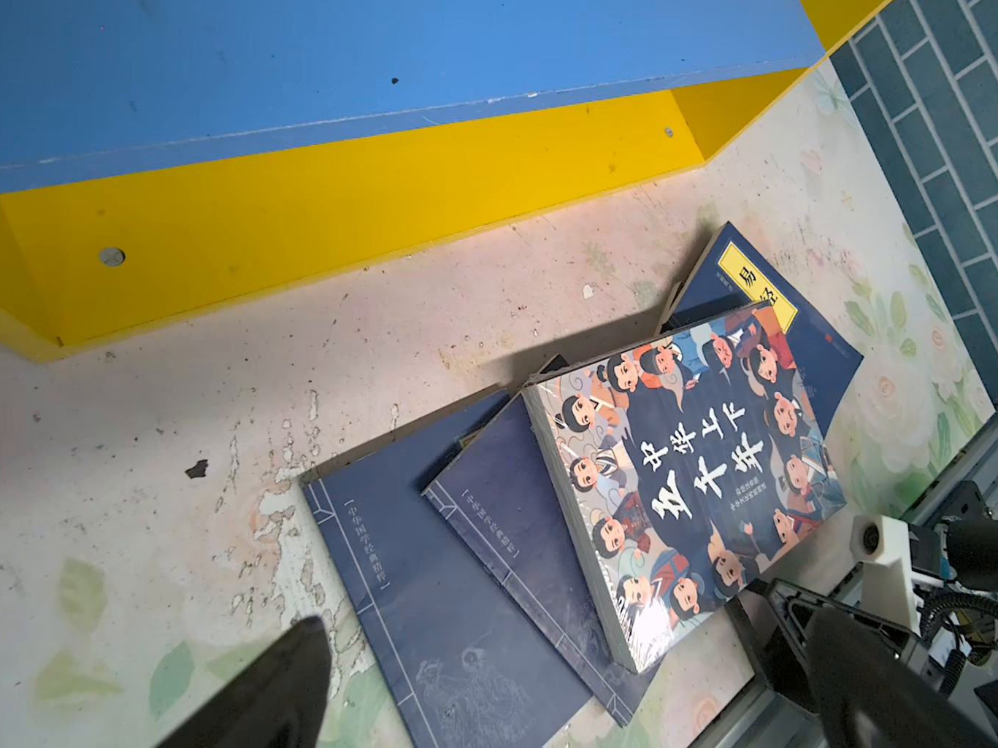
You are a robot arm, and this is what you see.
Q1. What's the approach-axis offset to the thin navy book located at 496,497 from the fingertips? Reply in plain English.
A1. The remaining forward travel before the fingers are even with the thin navy book located at 496,497 is 16.8cm.

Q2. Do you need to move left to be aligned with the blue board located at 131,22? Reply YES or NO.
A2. YES

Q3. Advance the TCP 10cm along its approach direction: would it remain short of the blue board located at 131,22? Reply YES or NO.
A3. YES

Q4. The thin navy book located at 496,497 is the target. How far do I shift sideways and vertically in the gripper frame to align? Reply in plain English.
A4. The sideways and vertical offset from the gripper's axis to the thin navy book located at 496,497 is 4.0cm left and 12.0cm down.

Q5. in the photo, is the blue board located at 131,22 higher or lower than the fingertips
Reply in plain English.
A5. The blue board located at 131,22 is higher in the photo.

